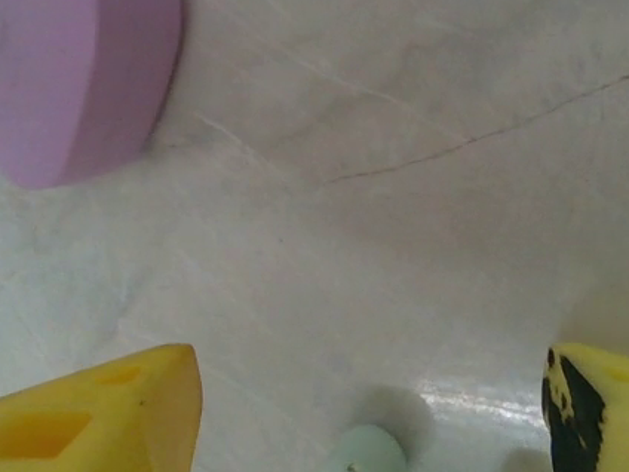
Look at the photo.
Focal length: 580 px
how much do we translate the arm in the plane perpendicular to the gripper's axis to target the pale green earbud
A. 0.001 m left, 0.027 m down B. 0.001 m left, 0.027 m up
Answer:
A
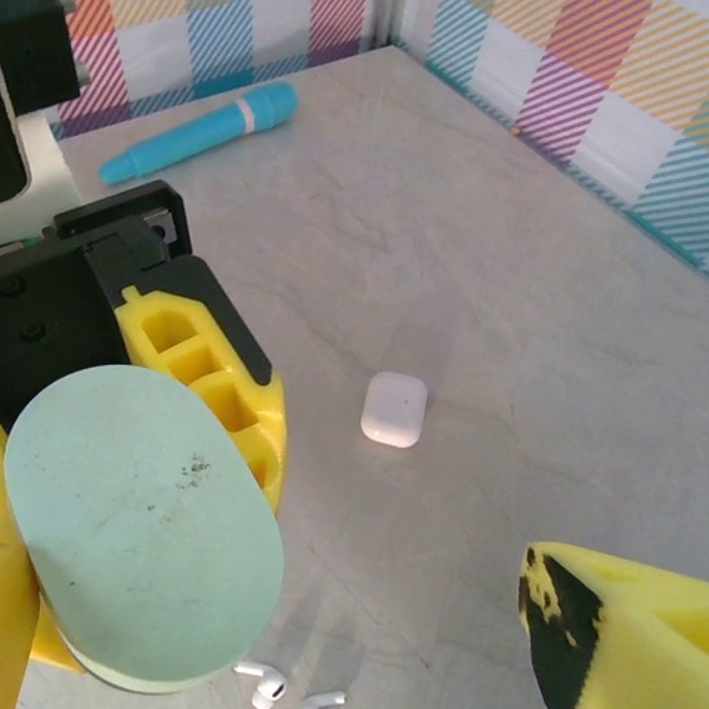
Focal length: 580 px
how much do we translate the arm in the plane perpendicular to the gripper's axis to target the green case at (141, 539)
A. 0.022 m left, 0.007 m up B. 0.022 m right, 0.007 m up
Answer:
A
